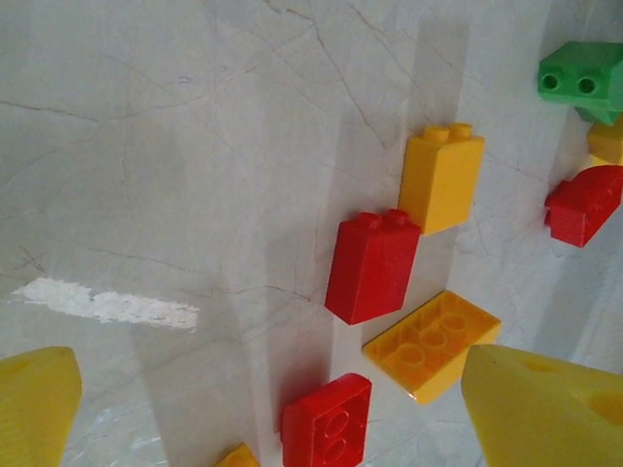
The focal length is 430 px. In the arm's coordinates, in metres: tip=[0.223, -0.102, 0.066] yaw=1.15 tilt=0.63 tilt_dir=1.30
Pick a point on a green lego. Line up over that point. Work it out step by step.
Green lego: pixel (580, 76)
Spot straight below the gripper: (171, 273)
Gap right in the image ≈ 0.194 m
Gap up in the image ≈ 0.051 m
Image right, in the arm's axes = (cos(yaw), sin(yaw)) = (cos(1.15), sin(1.15)) = (0.408, 0.913)
Image up, in the arm's axes = (-sin(yaw), cos(yaw)) = (-0.913, 0.408)
Move = gap right × image right + gap up × image up = 0.194 × (0.408, 0.913) + 0.051 × (-0.913, 0.408) = (0.033, 0.198) m
Target = tip + move = (0.223, -0.102) + (0.033, 0.198) = (0.256, 0.096) m
Distance to move = √(0.033² + 0.198²) = 0.201 m
Lined up to begin with (within 0.02 m)? 0.201 ≥ 0.02, so no
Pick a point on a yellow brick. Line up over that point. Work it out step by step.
Yellow brick: pixel (444, 156)
Spot straight below the gripper: (171, 273)
Gap right in the image ≈ 0.106 m
Gap up in the image ≈ 0.025 m
Image right, in the arm's axes = (cos(yaw), sin(yaw)) = (cos(1.15), sin(1.15)) = (0.408, 0.913)
Image up, in the arm's axes = (-sin(yaw), cos(yaw)) = (-0.913, 0.408)
Move = gap right × image right + gap up × image up = 0.106 × (0.408, 0.913) + 0.025 × (-0.913, 0.408) = (0.020, 0.107) m
Target = tip + move = (0.223, -0.102) + (0.020, 0.107) = (0.243, 0.005) m
Distance to move = √(0.020² + 0.107²) = 0.109 m
Lined up to begin with (within 0.02 m)? 0.109 ≥ 0.02, so no
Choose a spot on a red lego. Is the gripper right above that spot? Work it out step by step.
Red lego: pixel (325, 423)
Spot straight below the gripper: (171, 273)
Gap right in the image ≈ 0.047 m
Gap up in the image ≈ -0.074 m
Image right, in the arm's axes = (cos(yaw), sin(yaw)) = (cos(1.15), sin(1.15)) = (0.408, 0.913)
Image up, in the arm's axes = (-sin(yaw), cos(yaw)) = (-0.913, 0.408)
Move = gap right × image right + gap up × image up = 0.047 × (0.408, 0.913) + (-0.074) × (-0.913, 0.408) = (0.087, 0.013) m
Target = tip + move = (0.223, -0.102) + (0.087, 0.013) = (0.310, -0.089) m
Distance to move = √(0.087² + 0.013²) = 0.088 m
Lined up (within 0.02 m)? 0.088 ≥ 0.02, so no
